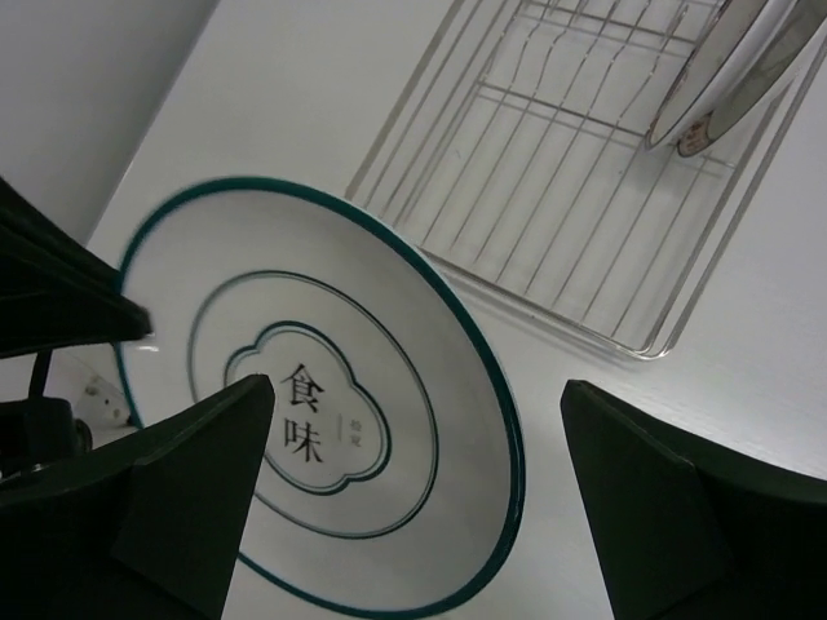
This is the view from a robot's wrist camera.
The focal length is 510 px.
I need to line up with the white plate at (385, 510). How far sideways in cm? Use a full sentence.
I need to move sideways to line up with the white plate at (385, 510), and the move is 1.0 centimeters left.
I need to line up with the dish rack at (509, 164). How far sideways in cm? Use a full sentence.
I need to move sideways to line up with the dish rack, and the move is 10.0 centimeters right.
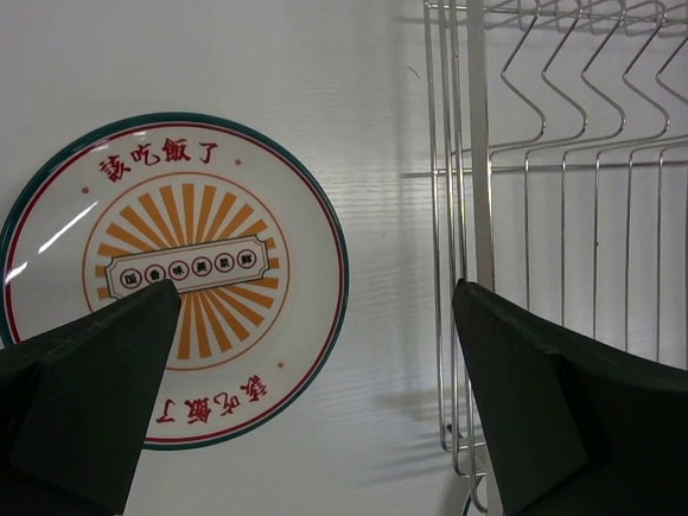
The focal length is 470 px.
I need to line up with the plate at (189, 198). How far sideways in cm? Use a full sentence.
I need to move sideways to line up with the plate at (189, 198), and the move is 8.2 centimeters left.
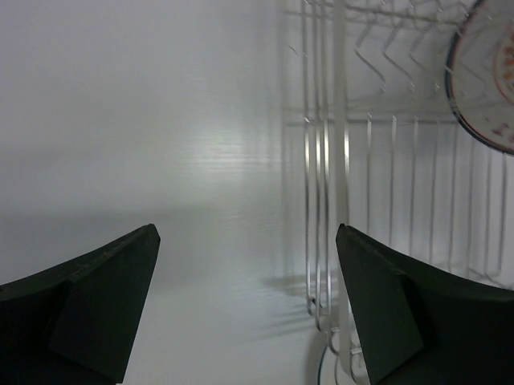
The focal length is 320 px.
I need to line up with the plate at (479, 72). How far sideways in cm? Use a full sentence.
I need to move sideways to line up with the plate at (479, 72), and the move is 26.3 centimeters right.
